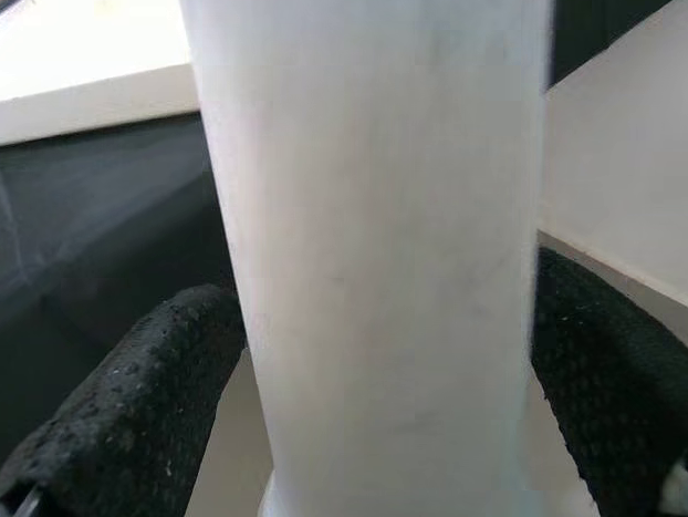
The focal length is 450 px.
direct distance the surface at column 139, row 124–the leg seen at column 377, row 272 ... 35.3 cm
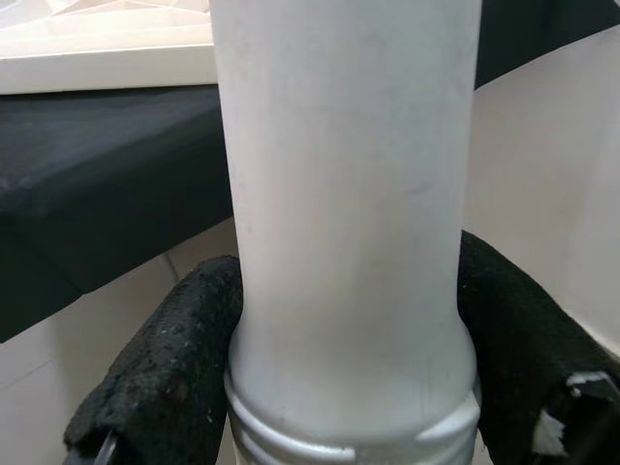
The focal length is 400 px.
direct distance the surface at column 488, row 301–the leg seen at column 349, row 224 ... 3.2 cm
